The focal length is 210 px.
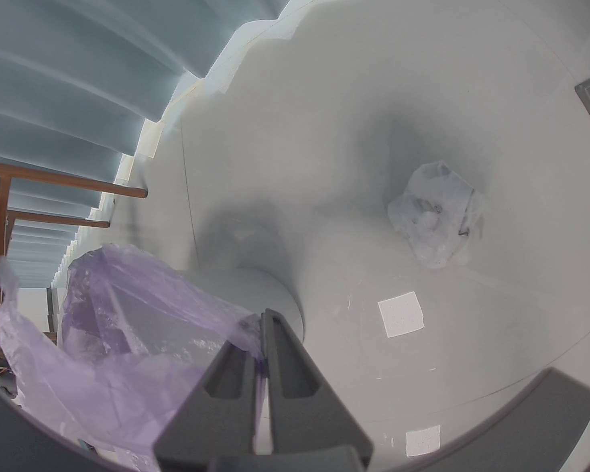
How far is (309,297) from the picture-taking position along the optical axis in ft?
0.991

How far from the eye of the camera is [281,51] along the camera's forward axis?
341 mm

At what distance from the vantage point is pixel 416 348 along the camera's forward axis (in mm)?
239

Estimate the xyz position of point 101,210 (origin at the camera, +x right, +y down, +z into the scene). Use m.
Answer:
(-0.870, -0.093, 0.688)

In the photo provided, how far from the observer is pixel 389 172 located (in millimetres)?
263

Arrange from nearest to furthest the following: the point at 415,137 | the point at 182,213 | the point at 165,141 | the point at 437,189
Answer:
the point at 437,189 → the point at 415,137 → the point at 182,213 → the point at 165,141

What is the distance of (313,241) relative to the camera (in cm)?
30.3

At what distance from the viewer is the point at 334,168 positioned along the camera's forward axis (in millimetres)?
293

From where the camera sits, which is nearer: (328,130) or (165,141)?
(328,130)

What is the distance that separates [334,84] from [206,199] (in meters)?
0.329

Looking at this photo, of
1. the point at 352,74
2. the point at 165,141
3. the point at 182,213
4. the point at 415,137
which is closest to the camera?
the point at 415,137

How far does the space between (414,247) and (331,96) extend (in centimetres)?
26.2

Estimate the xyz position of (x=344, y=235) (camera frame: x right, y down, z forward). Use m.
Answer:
(0.068, 0.000, 0.285)

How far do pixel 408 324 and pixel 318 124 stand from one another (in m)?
0.315

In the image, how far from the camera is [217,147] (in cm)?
39.7

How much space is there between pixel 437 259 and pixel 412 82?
254mm

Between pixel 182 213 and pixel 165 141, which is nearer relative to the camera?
pixel 182 213

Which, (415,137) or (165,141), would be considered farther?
(165,141)

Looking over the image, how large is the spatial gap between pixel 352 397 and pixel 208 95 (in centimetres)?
69.0

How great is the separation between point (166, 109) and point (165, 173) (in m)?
0.237

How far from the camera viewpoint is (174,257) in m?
0.437

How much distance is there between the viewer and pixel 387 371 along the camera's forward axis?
25.0 centimetres

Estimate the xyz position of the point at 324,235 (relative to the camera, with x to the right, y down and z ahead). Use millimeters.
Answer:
(42, -1, 297)
